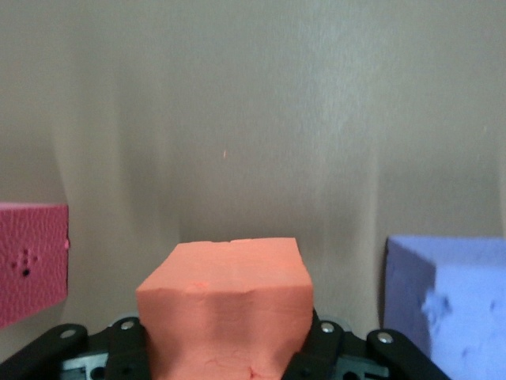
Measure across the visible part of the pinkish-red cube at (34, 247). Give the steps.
True size ≈ 6.1 cm
Endpoints: (34, 204), (34, 313)
Size in the image = 313 − 204 = 109 px
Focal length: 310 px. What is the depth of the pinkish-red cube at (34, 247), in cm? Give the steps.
Distance = focal length × true size / size in the image = 310 × 6.1 / 109 = 17.3 cm
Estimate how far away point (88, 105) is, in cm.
18.8
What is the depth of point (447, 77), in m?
0.16
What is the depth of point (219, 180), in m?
0.18
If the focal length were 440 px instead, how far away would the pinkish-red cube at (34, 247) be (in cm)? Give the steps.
Distance = focal length × true size / size in the image = 440 × 6.1 / 109 = 24.6 cm
